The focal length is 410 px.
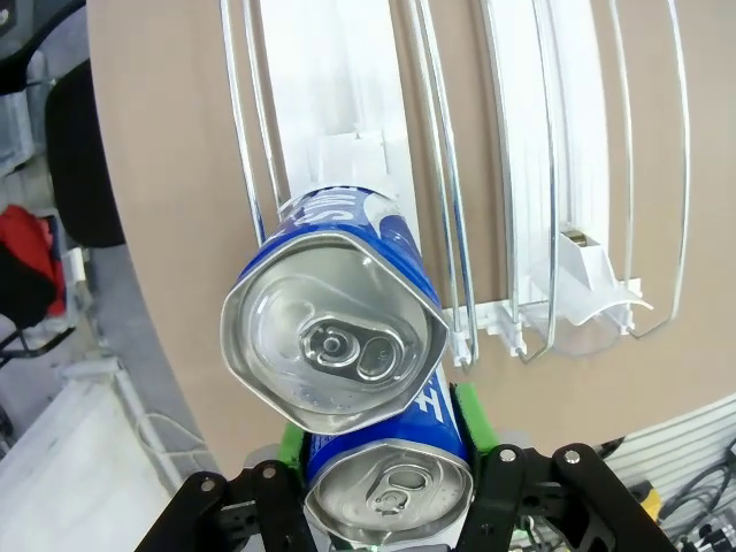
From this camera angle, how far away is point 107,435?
4.084 feet

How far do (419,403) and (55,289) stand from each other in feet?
4.333

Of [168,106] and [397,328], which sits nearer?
[397,328]

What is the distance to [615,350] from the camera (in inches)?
10.50

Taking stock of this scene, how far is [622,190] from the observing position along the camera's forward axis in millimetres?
220

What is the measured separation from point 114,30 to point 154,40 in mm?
32

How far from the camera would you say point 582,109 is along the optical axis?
197 mm

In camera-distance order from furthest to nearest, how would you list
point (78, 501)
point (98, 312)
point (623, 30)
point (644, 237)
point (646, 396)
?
1. point (98, 312)
2. point (78, 501)
3. point (646, 396)
4. point (644, 237)
5. point (623, 30)

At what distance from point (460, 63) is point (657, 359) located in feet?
0.845

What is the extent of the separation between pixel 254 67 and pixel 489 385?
9.59 inches

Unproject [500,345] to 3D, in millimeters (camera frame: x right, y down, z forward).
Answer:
(81, 31, 261)

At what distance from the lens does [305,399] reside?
0.100 meters

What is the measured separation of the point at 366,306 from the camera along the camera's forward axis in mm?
92

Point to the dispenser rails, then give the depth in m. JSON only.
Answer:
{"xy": [529, 173], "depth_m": 0.211}

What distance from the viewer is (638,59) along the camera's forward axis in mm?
187

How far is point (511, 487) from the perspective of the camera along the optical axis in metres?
0.091

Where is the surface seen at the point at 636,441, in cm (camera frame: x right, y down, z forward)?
(37.5, 20.7, 49.3)

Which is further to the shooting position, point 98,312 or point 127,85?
point 98,312
